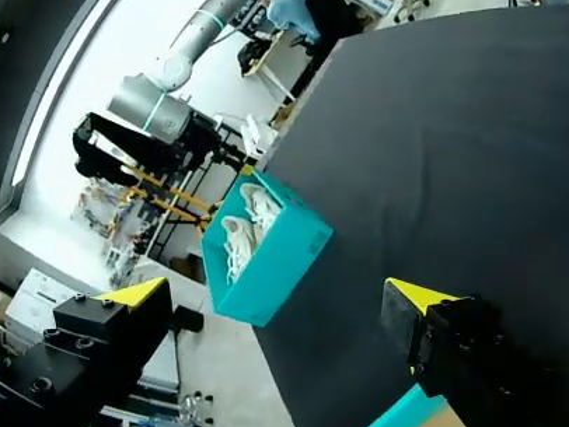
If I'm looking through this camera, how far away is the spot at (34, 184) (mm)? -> I'd estimate 2743 millimeters.
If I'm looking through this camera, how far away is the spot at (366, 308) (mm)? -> I'd estimate 490 millimeters.
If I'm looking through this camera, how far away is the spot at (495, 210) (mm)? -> I'd estimate 357 millimeters.
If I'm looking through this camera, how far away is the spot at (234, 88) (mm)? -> I'd estimate 3087 millimeters.
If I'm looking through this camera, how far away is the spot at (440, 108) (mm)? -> I'd estimate 517 millimeters.
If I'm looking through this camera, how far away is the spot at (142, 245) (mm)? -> I'd estimate 3051 millimeters.
